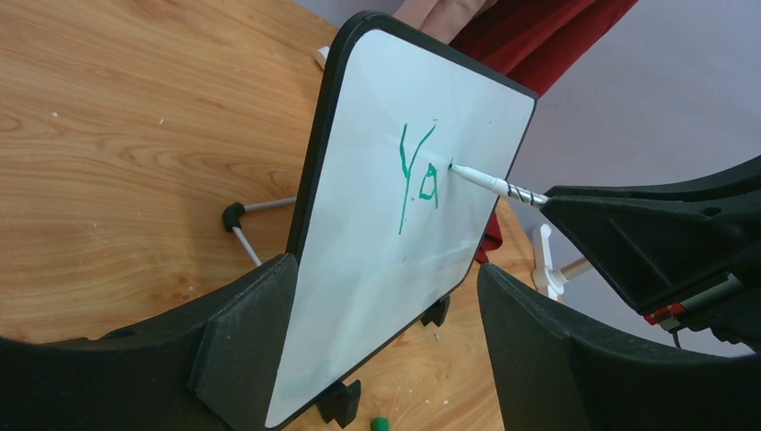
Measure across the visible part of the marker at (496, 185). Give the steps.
Actual size ~ 6.2 cm
Edges: (449, 167), (543, 203)
Apparent size = sqrt((543 - 449)**2 + (203 - 167)**2) = 101 px
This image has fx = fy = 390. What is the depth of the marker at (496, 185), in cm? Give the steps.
Distance = focal length * actual size / apparent size = 390 * 6.2 / 101 = 23.9 cm
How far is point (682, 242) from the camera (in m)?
0.207
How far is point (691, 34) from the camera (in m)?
0.690
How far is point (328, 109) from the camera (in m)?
0.135
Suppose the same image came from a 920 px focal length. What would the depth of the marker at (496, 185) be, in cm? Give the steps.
Distance = focal length * actual size / apparent size = 920 * 6.2 / 101 = 56.5 cm
